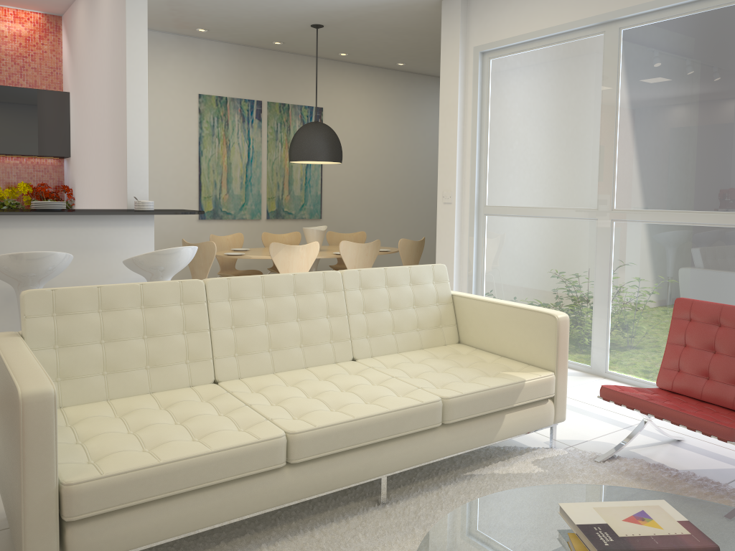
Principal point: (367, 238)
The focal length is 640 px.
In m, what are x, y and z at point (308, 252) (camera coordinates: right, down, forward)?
(-0.57, 0.14, 6.08)

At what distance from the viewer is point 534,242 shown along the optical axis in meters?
5.33

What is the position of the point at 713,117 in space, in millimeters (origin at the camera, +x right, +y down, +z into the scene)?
(2237, -781, 4112)

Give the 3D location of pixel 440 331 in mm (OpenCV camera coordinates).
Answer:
(438, 565, 3823)

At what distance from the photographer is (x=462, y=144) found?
231 inches

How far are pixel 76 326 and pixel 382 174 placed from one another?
6827mm

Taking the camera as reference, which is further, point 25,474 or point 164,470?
point 164,470

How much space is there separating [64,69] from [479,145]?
4367mm

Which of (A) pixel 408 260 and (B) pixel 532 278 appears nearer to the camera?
(B) pixel 532 278

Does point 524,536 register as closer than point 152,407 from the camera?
Yes

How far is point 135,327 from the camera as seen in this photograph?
283cm

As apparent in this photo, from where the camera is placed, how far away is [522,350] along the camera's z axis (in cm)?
349

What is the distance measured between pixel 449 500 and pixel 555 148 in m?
3.22

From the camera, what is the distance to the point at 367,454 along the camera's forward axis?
103 inches

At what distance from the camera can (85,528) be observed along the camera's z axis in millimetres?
2003

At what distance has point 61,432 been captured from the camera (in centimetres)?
235

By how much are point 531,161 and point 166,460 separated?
405cm

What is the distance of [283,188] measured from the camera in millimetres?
8300

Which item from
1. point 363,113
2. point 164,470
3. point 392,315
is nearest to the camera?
point 164,470

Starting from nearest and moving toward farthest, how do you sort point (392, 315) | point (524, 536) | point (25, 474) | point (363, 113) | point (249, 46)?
point (524, 536), point (25, 474), point (392, 315), point (249, 46), point (363, 113)

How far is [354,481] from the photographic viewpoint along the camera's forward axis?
260 centimetres

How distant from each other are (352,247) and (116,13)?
294cm

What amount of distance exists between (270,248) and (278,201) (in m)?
2.42
